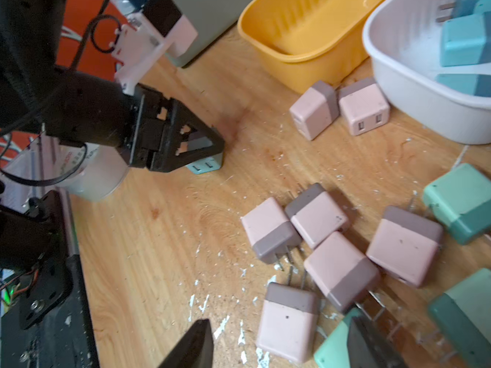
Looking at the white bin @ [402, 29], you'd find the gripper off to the left in this shot.
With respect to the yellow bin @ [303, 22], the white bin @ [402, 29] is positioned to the right in the frame.
